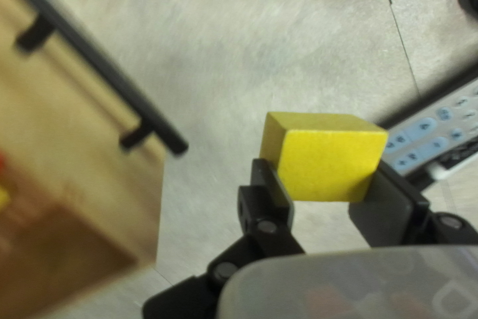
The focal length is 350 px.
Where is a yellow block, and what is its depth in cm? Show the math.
Location: (324, 165)
Opposite edges: (259, 155), (379, 159)
Size in the image = √((379 − 259)² + (159 − 155)²) = 120 px
Real size ≈ 5.0 cm
Depth = focal length × real size ÷ size in the image = 350 × 5.0 ÷ 120 = 14.6 cm
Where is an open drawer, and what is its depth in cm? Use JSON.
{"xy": [97, 168], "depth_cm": 18.4}
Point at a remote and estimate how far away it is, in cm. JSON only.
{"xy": [446, 119], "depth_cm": 25.5}
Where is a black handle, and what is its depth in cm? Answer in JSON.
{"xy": [110, 77], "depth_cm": 18.1}
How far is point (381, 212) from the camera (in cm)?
13.7
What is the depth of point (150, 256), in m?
0.186
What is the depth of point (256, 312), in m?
0.071
